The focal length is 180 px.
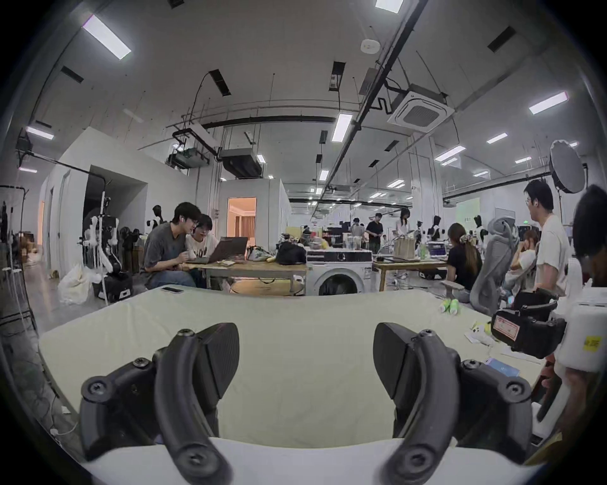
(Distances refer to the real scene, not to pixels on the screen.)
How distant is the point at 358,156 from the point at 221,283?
8632 millimetres

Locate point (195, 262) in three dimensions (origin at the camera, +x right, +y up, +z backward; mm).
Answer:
(-838, -152, -1231)

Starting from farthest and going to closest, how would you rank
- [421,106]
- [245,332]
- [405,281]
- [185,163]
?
[185,163]
[405,281]
[421,106]
[245,332]

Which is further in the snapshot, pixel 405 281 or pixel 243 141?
pixel 243 141

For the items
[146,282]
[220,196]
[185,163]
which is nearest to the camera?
[146,282]

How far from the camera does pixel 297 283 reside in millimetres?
1523

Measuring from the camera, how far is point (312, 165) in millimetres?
8665

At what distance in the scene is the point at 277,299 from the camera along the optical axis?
3.539 feet

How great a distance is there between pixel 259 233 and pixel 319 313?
5.653 metres

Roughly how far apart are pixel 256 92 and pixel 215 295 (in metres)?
5.683

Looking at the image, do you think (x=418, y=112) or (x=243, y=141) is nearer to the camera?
(x=418, y=112)

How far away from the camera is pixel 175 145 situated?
424.8 cm

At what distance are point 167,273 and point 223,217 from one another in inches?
212.53

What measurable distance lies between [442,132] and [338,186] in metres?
5.430

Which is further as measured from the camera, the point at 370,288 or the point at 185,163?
the point at 185,163

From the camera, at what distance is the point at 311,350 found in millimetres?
541

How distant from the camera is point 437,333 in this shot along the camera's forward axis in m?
0.548

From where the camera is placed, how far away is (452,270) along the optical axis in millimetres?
1184

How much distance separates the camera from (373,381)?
0.364 meters

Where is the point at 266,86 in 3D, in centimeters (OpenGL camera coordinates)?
(-106.7, 444.7, -374.7)

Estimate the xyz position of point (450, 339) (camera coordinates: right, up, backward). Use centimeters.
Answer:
(57.3, -37.7, -48.2)

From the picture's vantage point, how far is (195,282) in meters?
1.301

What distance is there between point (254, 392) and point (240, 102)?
6540 mm
